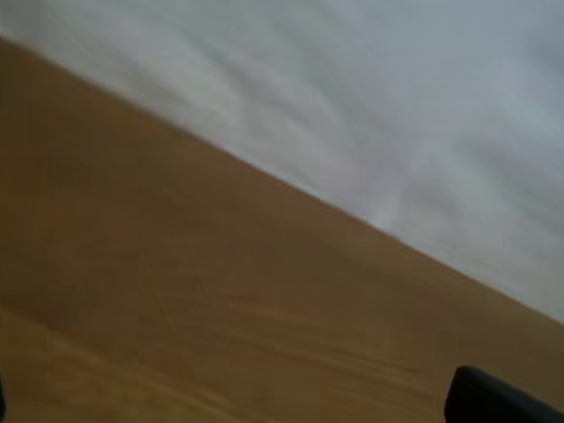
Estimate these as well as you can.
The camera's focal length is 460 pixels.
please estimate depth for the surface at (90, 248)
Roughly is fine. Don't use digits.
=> Thirty-seven centimetres
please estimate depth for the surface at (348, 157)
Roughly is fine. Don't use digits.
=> Sixty-six centimetres
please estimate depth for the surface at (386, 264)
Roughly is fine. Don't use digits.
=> Sixty-four centimetres
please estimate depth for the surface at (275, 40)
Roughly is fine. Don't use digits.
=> Fifty-eight centimetres
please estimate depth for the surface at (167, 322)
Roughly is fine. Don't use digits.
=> Thirty-six centimetres
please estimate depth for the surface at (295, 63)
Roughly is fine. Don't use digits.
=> Fifty-nine centimetres
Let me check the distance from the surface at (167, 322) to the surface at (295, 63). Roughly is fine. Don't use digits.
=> Thirty-eight centimetres
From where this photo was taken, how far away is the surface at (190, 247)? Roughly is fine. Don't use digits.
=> Forty-four centimetres
